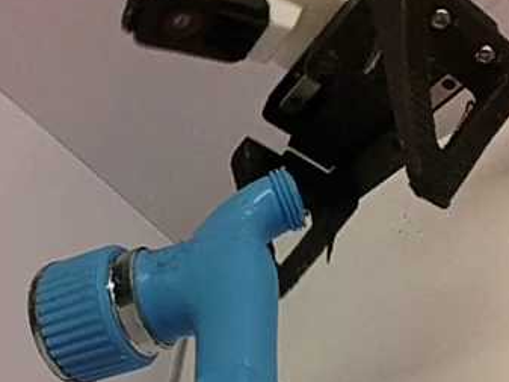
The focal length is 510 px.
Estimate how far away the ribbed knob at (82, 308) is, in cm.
15.3
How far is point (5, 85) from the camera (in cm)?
81.1
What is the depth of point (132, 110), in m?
0.830
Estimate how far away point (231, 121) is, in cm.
82.7
